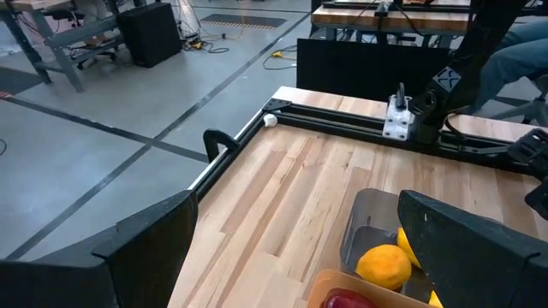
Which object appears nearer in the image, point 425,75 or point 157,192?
point 425,75

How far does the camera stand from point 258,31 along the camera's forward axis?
408.3cm

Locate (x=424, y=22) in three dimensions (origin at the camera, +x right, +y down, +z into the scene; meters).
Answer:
(0.724, -0.652, 1.339)

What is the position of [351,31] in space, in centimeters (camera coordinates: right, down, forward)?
(41.7, -69.0, 151.9)

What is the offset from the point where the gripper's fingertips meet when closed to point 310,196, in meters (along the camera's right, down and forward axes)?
(0.054, 0.055, 0.408)

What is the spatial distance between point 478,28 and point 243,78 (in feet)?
8.753

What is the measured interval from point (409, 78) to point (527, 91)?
130.1 cm

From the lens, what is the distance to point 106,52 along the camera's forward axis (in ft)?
11.504

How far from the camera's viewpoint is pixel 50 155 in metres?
2.107

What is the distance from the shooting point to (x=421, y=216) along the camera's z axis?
0.302ft

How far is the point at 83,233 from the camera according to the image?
4.992ft

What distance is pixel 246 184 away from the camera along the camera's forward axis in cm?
54.9

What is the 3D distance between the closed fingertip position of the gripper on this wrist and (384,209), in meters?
0.360

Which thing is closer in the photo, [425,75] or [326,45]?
[425,75]

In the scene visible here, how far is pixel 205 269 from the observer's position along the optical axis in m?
0.420

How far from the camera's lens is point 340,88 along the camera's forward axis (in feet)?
5.368

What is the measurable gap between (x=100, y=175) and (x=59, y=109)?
1335 mm

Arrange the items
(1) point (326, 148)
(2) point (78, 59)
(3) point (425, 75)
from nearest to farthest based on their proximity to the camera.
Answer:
1. (1) point (326, 148)
2. (3) point (425, 75)
3. (2) point (78, 59)

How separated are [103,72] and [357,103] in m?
3.537

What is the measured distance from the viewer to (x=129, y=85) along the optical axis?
9.822 feet

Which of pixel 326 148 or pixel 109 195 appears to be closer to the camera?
pixel 326 148

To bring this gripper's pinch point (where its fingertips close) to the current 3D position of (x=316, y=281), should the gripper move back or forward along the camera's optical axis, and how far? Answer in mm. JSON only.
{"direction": "forward", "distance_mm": 223}

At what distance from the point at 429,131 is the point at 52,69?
374.1 cm

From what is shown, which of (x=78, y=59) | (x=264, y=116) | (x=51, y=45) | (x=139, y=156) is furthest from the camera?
(x=78, y=59)

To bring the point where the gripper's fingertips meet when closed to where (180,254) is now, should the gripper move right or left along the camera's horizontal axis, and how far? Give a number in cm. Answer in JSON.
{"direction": "left", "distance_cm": 4.2}

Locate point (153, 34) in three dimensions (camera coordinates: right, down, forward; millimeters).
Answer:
(-1423, -1422, 3213)
